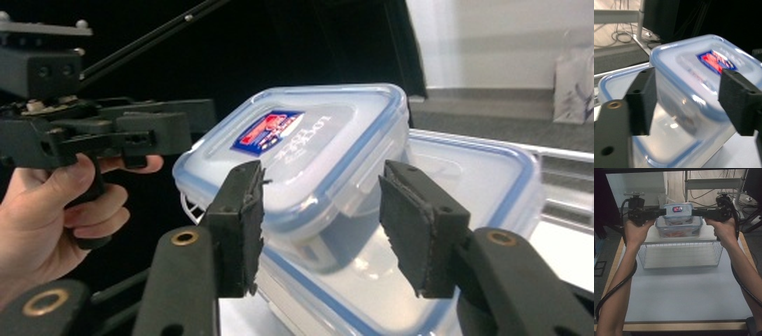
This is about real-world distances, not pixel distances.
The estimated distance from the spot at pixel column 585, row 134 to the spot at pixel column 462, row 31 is 0.70 m.
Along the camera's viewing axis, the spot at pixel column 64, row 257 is 0.23 m out.
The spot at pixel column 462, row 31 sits 1.48 m from the camera.
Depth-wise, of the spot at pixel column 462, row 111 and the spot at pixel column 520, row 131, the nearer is the spot at pixel column 520, row 131.
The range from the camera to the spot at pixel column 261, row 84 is 1.31 m.
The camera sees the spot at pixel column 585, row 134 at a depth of 1.22 m.
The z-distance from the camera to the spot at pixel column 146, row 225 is 1.18 m.
